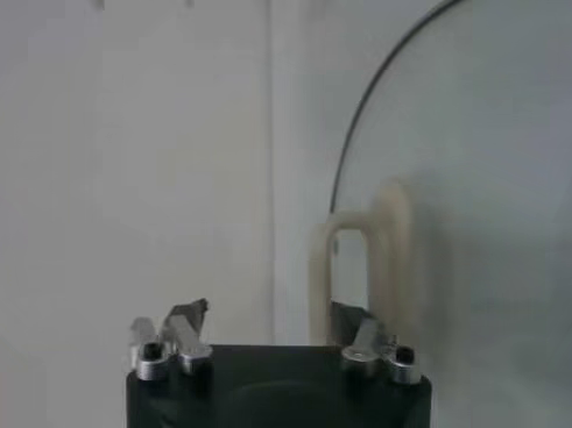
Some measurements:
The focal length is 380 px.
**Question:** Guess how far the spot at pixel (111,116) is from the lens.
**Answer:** about 52.1 centimetres

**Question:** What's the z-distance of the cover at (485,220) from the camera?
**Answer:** about 18.4 centimetres

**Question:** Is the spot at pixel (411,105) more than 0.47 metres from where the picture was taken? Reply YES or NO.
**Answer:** NO

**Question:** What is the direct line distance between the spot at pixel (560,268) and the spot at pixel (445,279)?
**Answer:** about 6.3 centimetres

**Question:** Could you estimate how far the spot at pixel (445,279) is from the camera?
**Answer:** about 21.1 centimetres

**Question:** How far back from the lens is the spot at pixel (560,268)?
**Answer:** about 15.3 centimetres

